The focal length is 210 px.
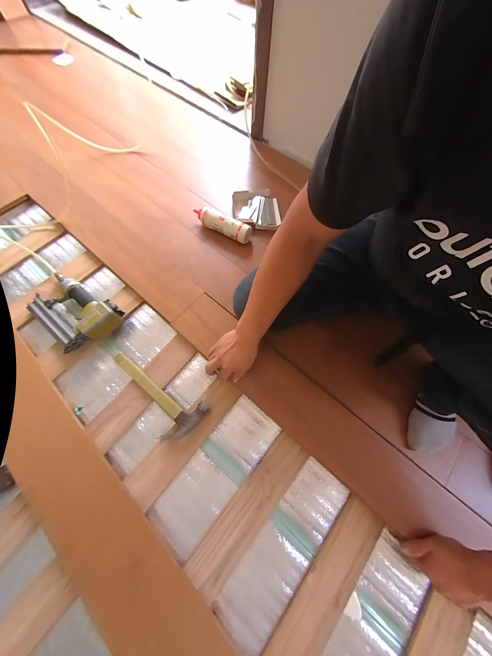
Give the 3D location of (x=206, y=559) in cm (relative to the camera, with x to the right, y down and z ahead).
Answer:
(-8.3, 48.9, 44.7)

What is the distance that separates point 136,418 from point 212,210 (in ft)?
2.204

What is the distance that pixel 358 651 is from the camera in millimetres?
414

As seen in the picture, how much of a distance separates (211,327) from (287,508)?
0.480 meters

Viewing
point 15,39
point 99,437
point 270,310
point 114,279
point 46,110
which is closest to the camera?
point 270,310

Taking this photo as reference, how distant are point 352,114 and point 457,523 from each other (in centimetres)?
72.4

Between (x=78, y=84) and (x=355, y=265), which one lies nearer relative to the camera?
(x=355, y=265)

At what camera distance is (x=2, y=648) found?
1.318 ft

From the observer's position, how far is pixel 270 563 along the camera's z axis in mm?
449

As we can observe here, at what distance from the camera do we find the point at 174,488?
1.610ft

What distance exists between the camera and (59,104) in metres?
1.032

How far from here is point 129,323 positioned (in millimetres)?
636

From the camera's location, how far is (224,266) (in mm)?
687

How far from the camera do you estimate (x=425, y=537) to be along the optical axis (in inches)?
17.12

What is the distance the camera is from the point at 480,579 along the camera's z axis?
0.374 meters

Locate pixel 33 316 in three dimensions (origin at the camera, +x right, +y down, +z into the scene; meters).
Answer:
(-0.632, -0.034, 0.629)

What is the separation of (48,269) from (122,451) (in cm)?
62.9

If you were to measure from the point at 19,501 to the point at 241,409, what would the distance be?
20.91 inches

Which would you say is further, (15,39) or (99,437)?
(15,39)

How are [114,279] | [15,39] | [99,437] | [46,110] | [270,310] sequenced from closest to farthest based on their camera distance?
[270,310], [99,437], [114,279], [46,110], [15,39]

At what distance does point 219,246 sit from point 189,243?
108 mm

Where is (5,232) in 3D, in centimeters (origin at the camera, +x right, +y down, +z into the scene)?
(-82.9, -32.9, 73.1)

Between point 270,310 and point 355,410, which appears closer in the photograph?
point 270,310
